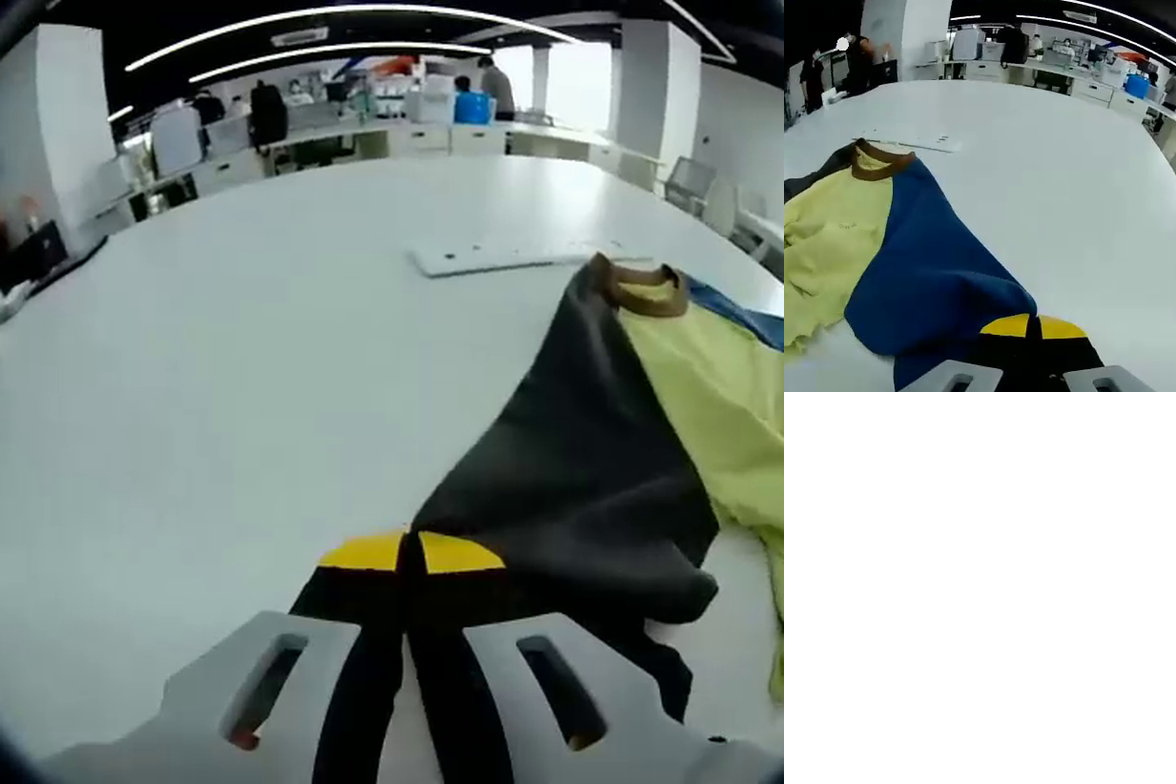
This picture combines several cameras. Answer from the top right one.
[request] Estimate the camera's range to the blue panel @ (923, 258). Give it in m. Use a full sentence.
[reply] The z-distance from the camera to the blue panel @ (923, 258) is 0.164 meters.
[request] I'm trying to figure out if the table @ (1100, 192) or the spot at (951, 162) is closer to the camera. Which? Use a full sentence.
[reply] Of the spot at (951, 162) and the table @ (1100, 192), the one nearer the lens is the table @ (1100, 192).
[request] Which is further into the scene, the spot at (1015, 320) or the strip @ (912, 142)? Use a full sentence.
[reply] Comparing the spot at (1015, 320) with the strip @ (912, 142), the object at greater depth is the strip @ (912, 142).
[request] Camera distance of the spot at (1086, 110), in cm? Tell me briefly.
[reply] The depth of the spot at (1086, 110) is 57.1 centimeters.
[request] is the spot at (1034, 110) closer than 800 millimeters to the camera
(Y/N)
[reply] Y
